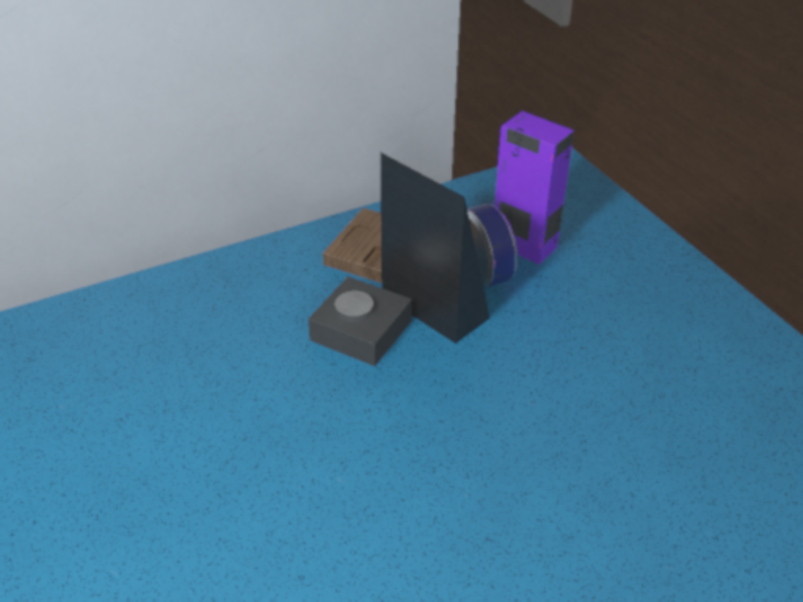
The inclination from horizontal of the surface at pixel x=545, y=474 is 0°.
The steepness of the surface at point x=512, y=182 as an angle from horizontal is 90°.
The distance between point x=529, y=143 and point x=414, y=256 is 16.8 centimetres.
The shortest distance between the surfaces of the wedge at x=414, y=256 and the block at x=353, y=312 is 0.6 centimetres.
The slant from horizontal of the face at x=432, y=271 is 90°.
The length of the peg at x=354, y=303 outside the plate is 0.8 centimetres.
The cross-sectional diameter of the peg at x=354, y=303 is 3.8 centimetres.
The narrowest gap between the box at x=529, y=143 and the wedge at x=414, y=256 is 9.9 centimetres.
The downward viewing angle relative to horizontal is 41°.
